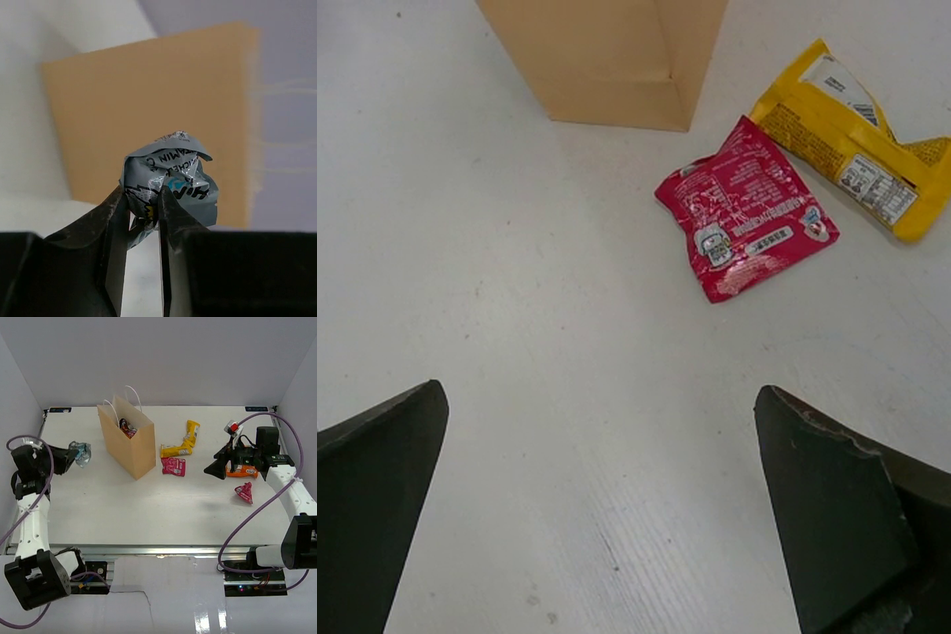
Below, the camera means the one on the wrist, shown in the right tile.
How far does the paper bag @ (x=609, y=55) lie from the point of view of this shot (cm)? About 32.9 centimeters.
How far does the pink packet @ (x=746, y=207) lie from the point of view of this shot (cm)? About 33.8 centimeters.
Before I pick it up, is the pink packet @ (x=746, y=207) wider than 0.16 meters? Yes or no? No.
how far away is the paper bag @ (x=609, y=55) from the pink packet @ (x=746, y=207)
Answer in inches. About 5.0 inches.
